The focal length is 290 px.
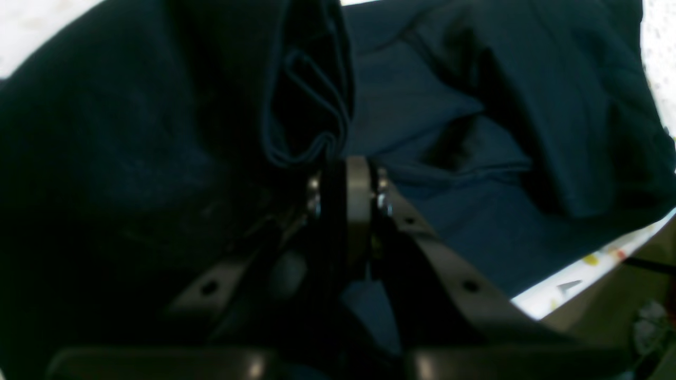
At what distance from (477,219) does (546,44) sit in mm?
125

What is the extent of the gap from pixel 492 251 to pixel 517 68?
0.413 feet

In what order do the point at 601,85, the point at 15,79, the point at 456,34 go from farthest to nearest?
1. the point at 601,85
2. the point at 456,34
3. the point at 15,79

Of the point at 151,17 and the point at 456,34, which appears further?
the point at 456,34

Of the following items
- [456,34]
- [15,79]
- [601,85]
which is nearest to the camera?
[15,79]

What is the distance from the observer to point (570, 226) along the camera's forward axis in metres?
0.23

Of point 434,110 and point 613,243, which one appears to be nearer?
point 434,110

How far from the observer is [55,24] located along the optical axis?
0.13 meters

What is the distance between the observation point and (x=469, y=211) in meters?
0.20

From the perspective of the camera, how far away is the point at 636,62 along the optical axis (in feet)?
0.73

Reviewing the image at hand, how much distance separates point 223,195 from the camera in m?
0.14

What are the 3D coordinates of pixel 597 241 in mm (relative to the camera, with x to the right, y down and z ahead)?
(209, 40, 234)

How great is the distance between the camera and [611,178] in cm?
23.1

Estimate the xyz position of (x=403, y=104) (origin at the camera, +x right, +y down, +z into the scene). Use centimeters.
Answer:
(3.8, -5.6, 18.1)

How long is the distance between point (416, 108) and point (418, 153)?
1.12 inches

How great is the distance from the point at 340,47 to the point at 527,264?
20.7 centimetres

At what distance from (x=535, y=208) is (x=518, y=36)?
126 mm

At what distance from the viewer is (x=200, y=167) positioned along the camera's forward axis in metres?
0.14

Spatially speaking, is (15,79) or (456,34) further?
(456,34)

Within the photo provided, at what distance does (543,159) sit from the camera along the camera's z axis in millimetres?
192

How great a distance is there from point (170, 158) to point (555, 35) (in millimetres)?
247

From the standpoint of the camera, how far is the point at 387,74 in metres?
0.18

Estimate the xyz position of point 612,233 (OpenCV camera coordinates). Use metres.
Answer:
(0.226, 0.034, 0.238)
